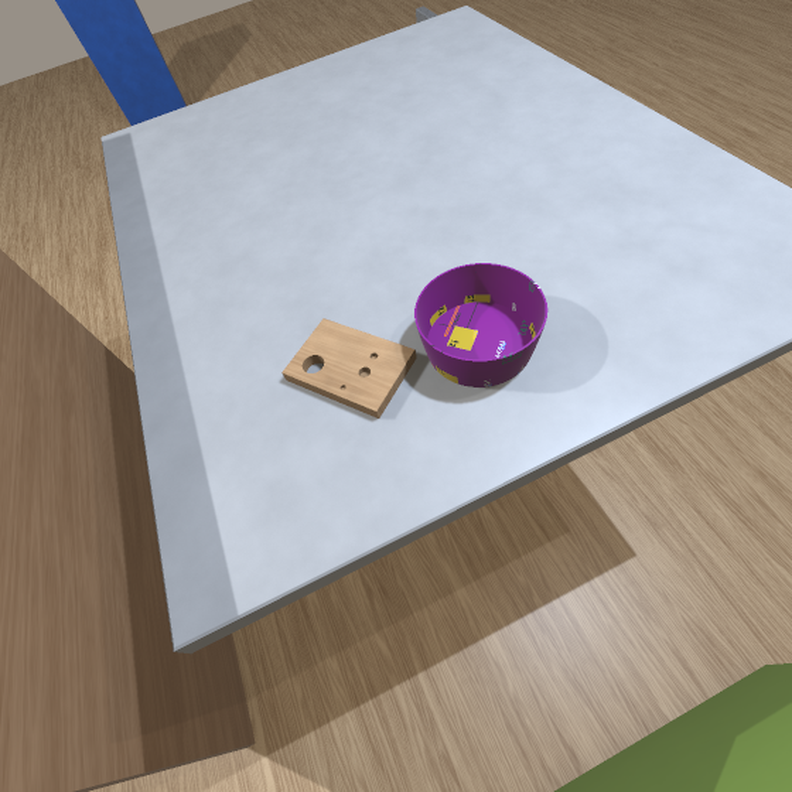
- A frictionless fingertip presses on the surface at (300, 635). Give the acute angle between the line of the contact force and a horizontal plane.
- 90 deg
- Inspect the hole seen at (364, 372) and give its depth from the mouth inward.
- 0.3 inches
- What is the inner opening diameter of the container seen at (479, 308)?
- 4.6 inches
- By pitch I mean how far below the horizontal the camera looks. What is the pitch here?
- 57 deg
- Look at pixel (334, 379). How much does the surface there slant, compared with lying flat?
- 1 deg
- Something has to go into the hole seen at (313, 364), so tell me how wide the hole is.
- 0.9 inches
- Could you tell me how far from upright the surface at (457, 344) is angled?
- 90 deg
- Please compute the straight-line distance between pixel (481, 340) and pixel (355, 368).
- 5.1 inches
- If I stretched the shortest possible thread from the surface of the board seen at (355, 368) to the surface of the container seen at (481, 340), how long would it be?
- 0.4 inches
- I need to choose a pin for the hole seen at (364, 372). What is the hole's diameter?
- 0.5 inches
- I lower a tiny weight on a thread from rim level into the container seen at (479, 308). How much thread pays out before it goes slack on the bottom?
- 1.8 inches
